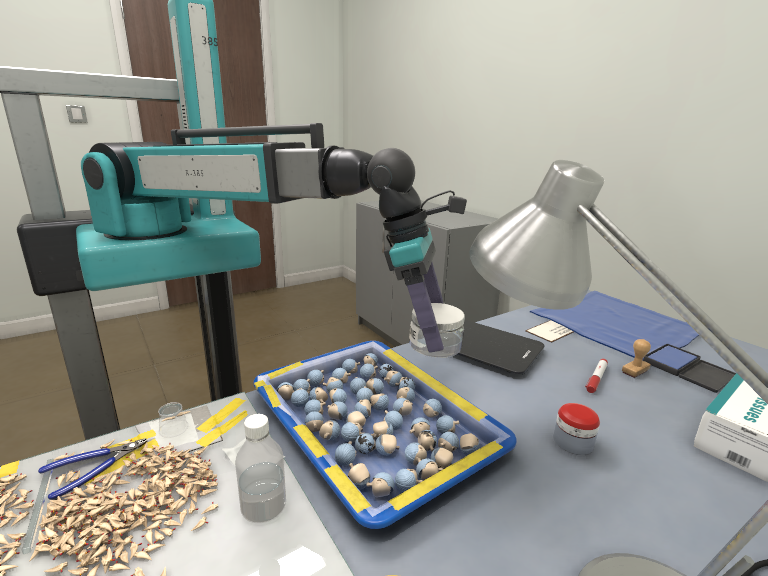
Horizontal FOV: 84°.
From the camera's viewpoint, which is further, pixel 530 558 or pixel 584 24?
pixel 584 24

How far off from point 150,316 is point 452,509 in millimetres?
2817

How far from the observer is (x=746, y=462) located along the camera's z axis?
2.143ft

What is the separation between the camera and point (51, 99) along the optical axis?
91.56 inches

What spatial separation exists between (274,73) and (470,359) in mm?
2718

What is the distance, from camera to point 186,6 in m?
0.91

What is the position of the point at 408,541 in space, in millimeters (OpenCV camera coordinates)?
(30, 312, 530)

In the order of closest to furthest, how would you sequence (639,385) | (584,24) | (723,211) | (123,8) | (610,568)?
(610,568) < (639,385) < (723,211) < (584,24) < (123,8)

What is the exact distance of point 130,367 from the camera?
7.441 feet

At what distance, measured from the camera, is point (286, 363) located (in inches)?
92.61

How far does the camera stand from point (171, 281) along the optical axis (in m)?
2.96

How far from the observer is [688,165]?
149.6 cm

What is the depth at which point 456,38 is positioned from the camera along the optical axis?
224.9 cm

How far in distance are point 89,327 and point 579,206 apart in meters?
1.17

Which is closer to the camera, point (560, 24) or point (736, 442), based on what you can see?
point (736, 442)

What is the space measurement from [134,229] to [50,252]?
0.27 metres

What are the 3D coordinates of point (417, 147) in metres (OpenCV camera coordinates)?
(0.207, -0.867, 2.655)

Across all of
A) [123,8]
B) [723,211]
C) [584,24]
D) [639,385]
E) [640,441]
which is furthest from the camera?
[123,8]

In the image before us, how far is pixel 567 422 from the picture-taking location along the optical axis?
2.208 feet

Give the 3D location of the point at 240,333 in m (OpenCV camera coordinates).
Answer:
(-0.890, 0.282, 2.670)

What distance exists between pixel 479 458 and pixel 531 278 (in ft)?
1.04

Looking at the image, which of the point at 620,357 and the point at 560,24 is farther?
the point at 560,24

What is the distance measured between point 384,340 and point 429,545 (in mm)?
2114
